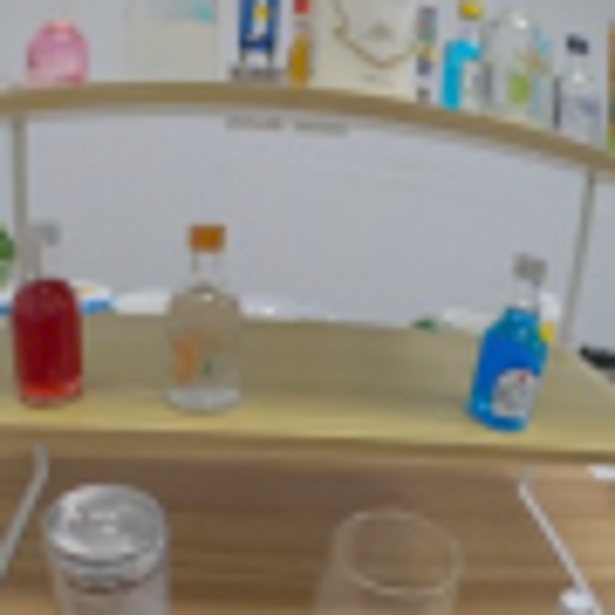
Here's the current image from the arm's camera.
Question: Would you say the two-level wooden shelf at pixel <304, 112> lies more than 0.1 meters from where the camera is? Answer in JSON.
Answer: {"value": true}

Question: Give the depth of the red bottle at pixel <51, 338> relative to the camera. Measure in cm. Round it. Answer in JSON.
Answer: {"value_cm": 29}

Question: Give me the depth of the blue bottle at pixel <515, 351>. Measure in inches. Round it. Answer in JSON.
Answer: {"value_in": 13}

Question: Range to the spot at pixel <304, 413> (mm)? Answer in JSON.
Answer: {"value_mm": 323}

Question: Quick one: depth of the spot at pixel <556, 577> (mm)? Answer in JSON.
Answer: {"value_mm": 440}

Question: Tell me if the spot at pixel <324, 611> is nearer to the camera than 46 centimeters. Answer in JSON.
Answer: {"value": true}

